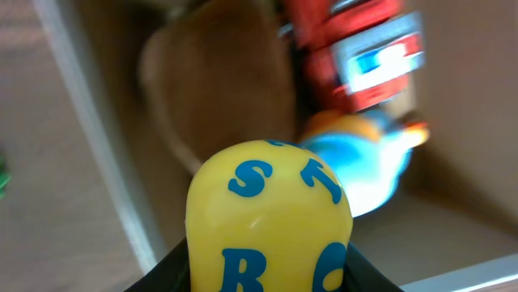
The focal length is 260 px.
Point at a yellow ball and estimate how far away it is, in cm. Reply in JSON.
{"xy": [269, 220], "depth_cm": 6.2}
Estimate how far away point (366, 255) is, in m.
0.160
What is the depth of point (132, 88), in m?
0.131
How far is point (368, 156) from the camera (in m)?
0.124
